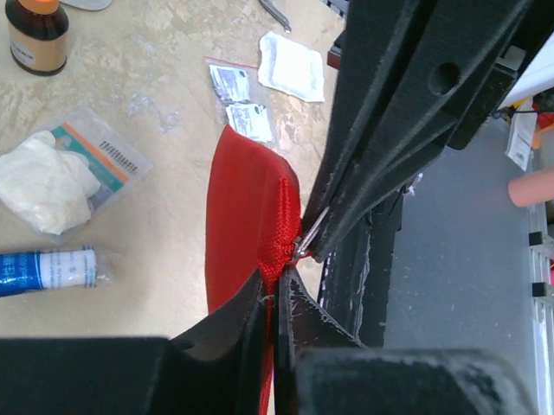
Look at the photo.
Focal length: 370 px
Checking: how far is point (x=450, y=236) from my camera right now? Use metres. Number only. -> 0.64
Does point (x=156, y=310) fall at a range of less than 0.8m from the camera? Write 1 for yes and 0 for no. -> 1
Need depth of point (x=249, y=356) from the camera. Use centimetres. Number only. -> 7
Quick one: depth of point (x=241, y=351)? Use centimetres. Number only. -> 7
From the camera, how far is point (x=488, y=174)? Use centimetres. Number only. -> 75
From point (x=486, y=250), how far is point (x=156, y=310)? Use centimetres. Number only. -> 60
